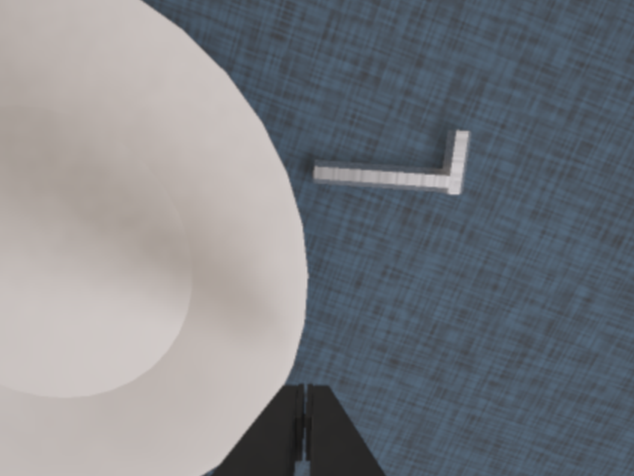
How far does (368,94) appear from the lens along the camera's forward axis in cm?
13.8

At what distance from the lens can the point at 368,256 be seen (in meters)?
0.15

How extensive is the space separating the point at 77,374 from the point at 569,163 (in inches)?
6.89

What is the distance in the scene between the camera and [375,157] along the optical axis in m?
0.14

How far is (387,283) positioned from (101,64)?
0.346 feet

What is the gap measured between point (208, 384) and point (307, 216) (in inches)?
2.51

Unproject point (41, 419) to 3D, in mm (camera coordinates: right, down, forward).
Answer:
(-95, 63, 159)

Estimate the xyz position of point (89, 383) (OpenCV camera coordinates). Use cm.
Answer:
(-7.8, 5.0, 15.9)

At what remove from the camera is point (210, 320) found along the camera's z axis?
0.15m

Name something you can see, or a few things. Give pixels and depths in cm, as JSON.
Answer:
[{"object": "hex key", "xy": [402, 173], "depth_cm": 13.7}, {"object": "plate", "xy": [98, 246], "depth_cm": 14.7}]

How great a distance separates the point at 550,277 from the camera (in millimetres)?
150

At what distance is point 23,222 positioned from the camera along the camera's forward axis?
0.478ft

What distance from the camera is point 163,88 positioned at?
0.415 feet

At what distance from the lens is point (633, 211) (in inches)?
5.68

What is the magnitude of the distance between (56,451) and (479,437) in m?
0.15
